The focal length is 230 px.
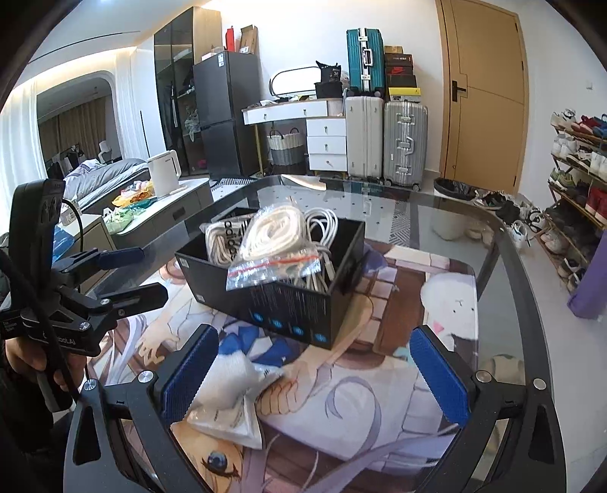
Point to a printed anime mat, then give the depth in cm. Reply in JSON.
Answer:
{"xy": [379, 379], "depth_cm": 17.8}

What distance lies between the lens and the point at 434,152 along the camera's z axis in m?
1.875

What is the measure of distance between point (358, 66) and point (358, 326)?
194.2 cm

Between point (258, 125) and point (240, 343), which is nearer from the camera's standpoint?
point (240, 343)

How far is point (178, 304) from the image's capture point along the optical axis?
0.260m

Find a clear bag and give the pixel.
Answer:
(228, 406)

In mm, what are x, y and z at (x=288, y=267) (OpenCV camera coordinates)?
(-21, 4, 179)

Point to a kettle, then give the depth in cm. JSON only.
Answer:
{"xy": [163, 178], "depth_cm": 95.1}

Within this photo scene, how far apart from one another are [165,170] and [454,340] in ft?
4.234

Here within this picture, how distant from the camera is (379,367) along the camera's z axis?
188 mm

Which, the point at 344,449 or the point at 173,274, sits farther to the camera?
the point at 173,274

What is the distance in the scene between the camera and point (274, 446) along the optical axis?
0.441 feet

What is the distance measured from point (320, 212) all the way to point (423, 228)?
0.821ft

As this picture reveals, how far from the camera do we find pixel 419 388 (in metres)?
0.166

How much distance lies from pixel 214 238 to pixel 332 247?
13.7 cm

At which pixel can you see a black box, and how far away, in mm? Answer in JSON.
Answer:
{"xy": [288, 303], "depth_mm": 185}

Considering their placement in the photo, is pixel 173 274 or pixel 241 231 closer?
pixel 241 231

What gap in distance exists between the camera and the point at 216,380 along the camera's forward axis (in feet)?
0.486

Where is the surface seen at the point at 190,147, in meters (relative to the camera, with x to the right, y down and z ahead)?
(-1.530, -1.422, 2.306)

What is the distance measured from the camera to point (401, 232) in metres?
0.398

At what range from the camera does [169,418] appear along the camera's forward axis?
52 mm
